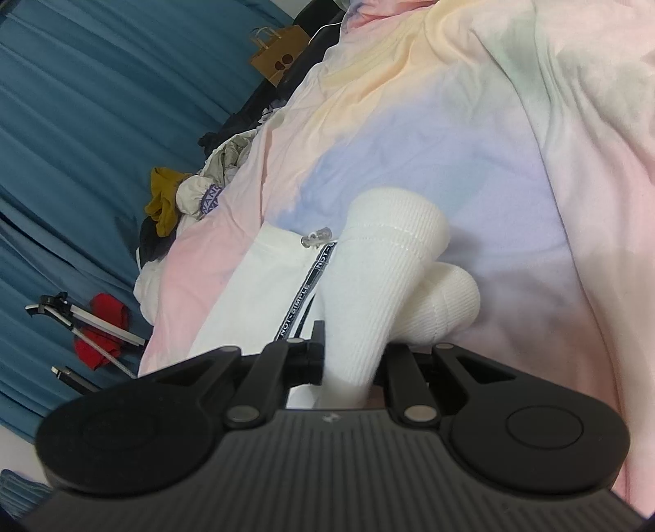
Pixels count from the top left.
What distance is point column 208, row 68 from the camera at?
108.7 centimetres
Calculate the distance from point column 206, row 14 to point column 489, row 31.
141.6 centimetres
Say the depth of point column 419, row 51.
25.3 centimetres
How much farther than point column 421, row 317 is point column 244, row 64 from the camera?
105.6 centimetres
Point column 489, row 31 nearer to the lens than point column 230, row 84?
Yes
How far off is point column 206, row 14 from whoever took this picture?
96.4 centimetres
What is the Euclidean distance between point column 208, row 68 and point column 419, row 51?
124.2 centimetres
